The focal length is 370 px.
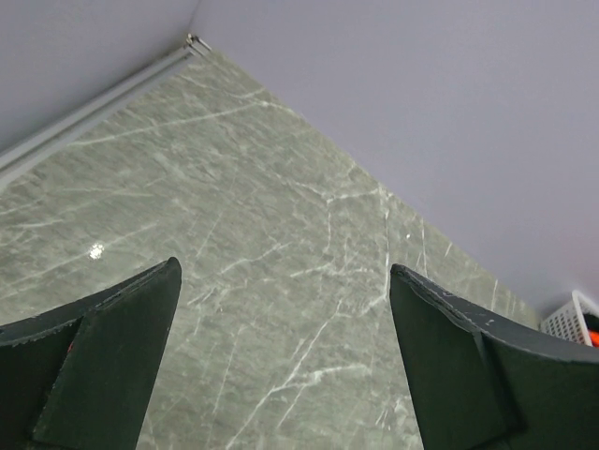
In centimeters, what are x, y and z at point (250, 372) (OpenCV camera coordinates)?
(-5.2, 15.8, 39.8)

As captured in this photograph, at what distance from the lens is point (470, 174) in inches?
27.32

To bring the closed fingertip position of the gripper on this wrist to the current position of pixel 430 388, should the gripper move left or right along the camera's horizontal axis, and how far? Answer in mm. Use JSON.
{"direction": "right", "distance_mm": 43}

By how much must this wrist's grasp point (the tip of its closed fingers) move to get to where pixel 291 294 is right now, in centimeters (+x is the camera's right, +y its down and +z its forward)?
(-0.3, 7.1, 33.4)

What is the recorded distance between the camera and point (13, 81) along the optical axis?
0.350 m

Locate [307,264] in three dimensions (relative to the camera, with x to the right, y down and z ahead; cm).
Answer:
(1.3, 5.3, 52.6)

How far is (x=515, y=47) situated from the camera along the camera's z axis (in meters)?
0.545

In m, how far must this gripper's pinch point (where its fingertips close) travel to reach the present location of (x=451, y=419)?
0.080

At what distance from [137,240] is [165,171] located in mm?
110

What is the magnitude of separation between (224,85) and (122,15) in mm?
205

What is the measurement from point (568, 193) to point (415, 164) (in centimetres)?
27.7

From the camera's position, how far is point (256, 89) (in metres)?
0.678

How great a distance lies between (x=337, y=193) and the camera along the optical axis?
0.655 m

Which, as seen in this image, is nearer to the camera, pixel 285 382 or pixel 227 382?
pixel 227 382

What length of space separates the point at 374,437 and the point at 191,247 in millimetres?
321

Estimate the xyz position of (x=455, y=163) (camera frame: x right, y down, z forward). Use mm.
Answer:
(297, -120, 689)

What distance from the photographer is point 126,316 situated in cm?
10.5

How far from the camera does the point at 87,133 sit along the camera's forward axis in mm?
436

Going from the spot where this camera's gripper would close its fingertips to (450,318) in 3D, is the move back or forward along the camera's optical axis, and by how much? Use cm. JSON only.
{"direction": "back", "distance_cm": 5.9}

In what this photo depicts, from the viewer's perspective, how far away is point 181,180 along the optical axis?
0.478m

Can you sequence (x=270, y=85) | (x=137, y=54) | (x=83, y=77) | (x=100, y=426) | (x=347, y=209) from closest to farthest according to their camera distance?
(x=100, y=426) < (x=83, y=77) < (x=137, y=54) < (x=347, y=209) < (x=270, y=85)

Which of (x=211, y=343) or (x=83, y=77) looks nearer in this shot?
(x=211, y=343)

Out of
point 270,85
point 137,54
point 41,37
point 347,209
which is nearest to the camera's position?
point 41,37

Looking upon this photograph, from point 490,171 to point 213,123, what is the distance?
50.5 centimetres

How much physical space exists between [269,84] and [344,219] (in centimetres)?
29.9

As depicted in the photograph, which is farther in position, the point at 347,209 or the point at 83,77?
the point at 347,209

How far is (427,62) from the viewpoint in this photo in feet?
1.949
